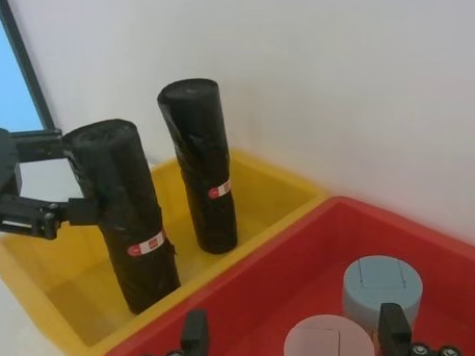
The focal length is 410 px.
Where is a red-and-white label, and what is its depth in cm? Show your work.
Position in the image: (153, 244)
Endpoints: (129, 254), (165, 237)
Size in pixels = √((165 − 129)² + (254 − 237)²) = 40 px
Actual size ≈ 2.9 cm
Distance = focal length × actual size ÷ size in pixels = 410 × 2.9 ÷ 40 = 29.7 cm
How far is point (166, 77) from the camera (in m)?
0.480
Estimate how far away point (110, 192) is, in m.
0.271
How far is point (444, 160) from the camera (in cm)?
30.2
